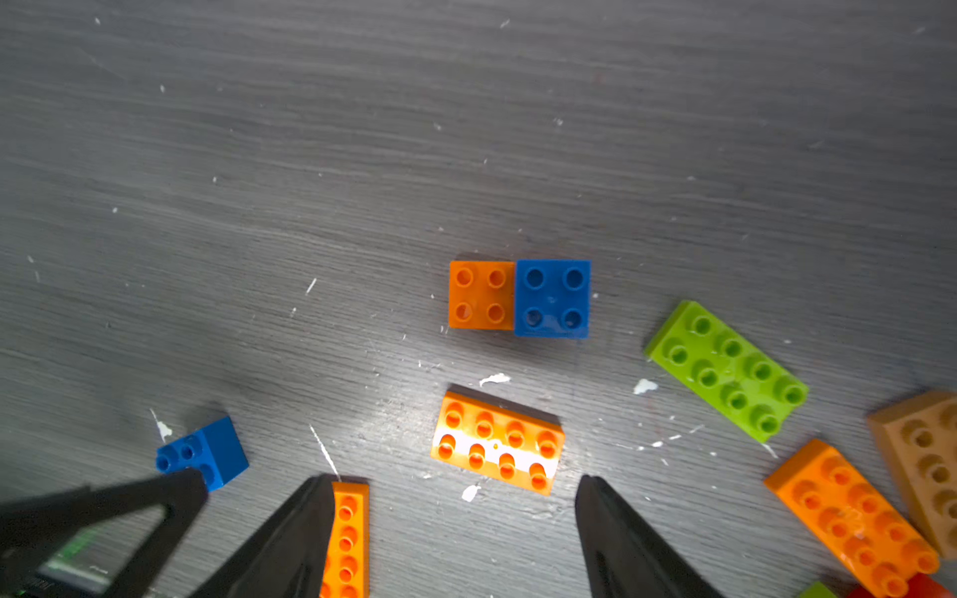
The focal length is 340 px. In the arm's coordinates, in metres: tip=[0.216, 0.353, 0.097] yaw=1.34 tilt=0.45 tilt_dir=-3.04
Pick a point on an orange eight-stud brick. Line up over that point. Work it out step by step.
Orange eight-stud brick: at (496, 443)
Going straight down, the gripper lands at: (491, 400)
Error right in the image ≈ 0.003 m
Error up in the image ≈ -0.019 m
Image right, in the arm's axes = (cos(yaw), sin(yaw)) = (cos(1.34), sin(1.34)) = (0.229, 0.973)
Image up, in the arm's axes = (-sin(yaw), cos(yaw)) = (-0.973, 0.229)
Move = error right × image right + error up × image up = 0.003 × (0.229, 0.973) + (-0.019) × (-0.973, 0.229) = (0.019, -0.001) m
Goal = tip + move = (0.216, 0.353) + (0.019, -0.001) = (0.235, 0.352) m
Distance to move = √(0.019² + (-0.001)²) = 0.019 m
Lined up before moving (within 0.02 m)? 0.019 < 0.02, so yes
